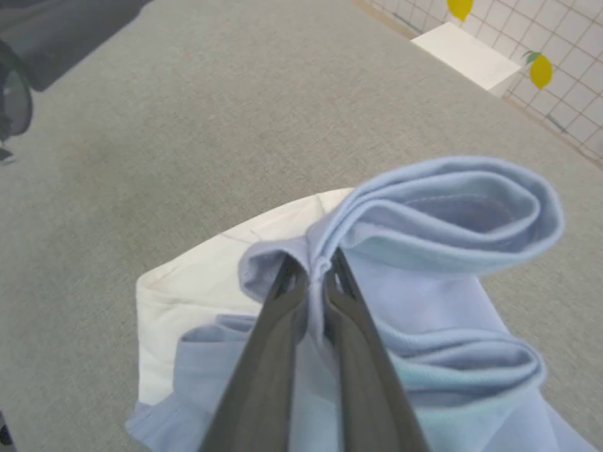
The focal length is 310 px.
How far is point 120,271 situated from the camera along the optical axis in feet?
0.693

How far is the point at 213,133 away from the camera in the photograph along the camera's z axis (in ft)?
0.875

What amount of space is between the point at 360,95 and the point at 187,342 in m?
0.255

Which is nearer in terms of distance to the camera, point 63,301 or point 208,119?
point 63,301

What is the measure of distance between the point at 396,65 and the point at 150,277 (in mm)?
312

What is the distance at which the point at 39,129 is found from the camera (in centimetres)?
27.0

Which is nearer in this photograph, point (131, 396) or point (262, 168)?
point (131, 396)

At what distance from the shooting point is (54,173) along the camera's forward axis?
24.9 cm

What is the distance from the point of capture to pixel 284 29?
1.144 ft

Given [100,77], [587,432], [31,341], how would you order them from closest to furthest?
[587,432] < [31,341] < [100,77]

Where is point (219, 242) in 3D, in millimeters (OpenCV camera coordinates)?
(-57, 11, 217)

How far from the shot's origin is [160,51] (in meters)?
0.324

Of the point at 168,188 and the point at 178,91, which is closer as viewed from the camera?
the point at 168,188

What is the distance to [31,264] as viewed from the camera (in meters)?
0.216

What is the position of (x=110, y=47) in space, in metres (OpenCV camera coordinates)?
(-0.205, -0.192, 0.327)

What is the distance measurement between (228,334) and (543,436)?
0.176 meters

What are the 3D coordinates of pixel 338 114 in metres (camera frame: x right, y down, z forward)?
(0.034, -0.101, 0.279)

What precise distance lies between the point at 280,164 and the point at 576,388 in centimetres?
24.4

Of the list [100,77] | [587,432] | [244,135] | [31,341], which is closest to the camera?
[587,432]

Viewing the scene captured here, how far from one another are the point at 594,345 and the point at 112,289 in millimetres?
315

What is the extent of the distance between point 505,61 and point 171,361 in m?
0.880

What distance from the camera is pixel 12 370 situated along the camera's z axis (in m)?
0.185

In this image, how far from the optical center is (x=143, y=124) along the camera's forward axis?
0.892 feet
